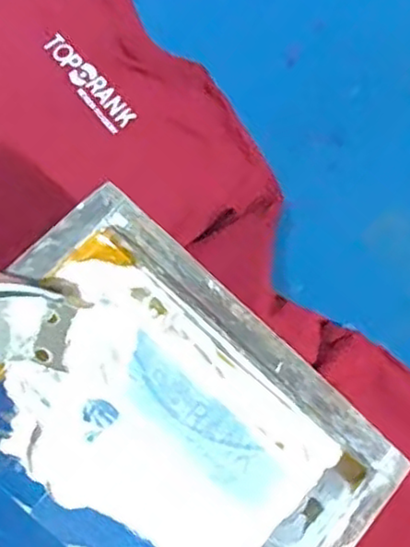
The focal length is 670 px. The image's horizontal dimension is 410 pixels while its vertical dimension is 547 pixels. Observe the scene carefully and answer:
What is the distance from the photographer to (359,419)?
0.465 meters

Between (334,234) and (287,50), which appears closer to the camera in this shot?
(334,234)

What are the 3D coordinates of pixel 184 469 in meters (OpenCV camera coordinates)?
(-0.014, 0.139, 0.474)

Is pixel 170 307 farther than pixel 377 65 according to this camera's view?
No

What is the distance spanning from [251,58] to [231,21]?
0.165 ft

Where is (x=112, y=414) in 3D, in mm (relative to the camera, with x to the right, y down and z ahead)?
(-64, 99, 476)

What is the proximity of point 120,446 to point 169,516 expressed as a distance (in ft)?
0.193

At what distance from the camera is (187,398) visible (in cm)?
48.5

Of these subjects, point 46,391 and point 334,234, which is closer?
point 46,391

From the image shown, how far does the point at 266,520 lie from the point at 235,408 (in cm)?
8.2

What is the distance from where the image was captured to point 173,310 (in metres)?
0.498

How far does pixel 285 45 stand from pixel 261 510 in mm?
445

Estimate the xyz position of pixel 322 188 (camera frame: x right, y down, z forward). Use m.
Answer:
(0.104, -0.075, 0.586)

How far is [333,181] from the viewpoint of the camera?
1.938 feet

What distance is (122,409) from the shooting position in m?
0.477

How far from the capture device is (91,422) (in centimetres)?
47.2

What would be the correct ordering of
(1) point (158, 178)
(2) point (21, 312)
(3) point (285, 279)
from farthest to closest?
(1) point (158, 178), (3) point (285, 279), (2) point (21, 312)

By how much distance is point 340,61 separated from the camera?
2.153 ft

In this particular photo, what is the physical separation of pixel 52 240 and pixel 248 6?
37.1 centimetres

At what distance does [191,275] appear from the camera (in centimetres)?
47.0

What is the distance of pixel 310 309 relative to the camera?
1.805 ft

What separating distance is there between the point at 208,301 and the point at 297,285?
0.379 ft

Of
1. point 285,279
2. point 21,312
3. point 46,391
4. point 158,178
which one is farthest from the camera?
point 158,178
